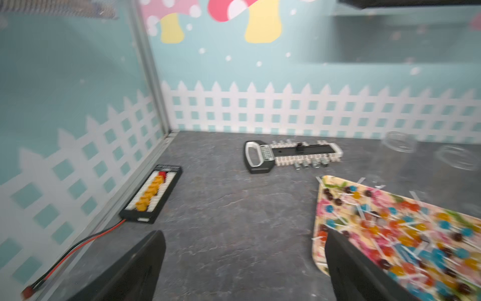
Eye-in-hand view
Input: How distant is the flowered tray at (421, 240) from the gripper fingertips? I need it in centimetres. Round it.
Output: 38 centimeters
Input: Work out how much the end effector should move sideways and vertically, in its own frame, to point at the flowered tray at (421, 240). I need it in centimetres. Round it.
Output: right 31 centimeters / down 18 centimeters
